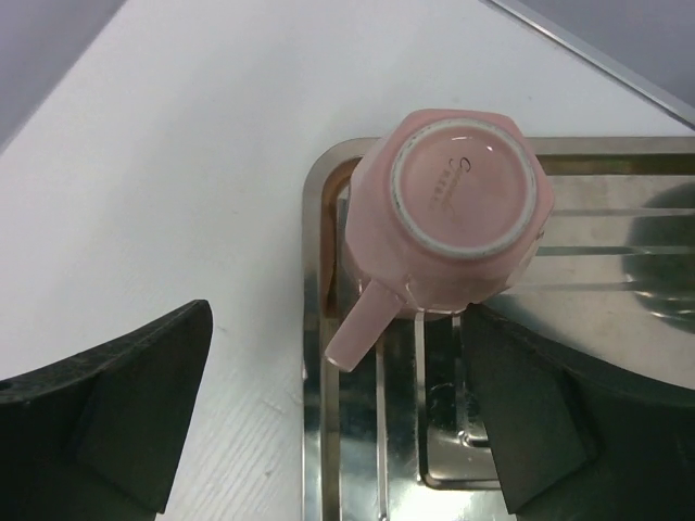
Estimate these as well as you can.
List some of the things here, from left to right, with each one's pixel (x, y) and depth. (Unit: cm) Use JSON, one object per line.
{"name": "silver metal tray", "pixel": [400, 436], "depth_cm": 23.3}
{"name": "pink mug", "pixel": [449, 208], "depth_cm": 13.8}

